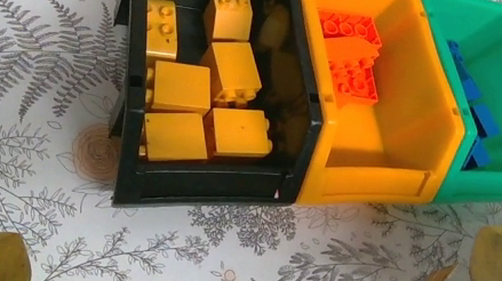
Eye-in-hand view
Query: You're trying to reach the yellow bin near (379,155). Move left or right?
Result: right
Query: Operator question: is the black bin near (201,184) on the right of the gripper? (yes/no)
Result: no
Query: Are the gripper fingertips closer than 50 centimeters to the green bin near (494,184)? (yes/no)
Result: yes
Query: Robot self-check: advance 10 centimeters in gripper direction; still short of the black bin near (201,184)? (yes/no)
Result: yes
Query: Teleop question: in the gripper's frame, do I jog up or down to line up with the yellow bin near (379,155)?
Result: down
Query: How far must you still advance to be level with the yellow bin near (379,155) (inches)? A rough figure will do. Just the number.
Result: 10
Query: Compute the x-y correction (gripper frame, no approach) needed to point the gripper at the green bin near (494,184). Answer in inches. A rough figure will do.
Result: right by 8, down by 6
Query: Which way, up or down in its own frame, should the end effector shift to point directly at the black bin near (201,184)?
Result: down
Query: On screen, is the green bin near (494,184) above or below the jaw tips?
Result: above
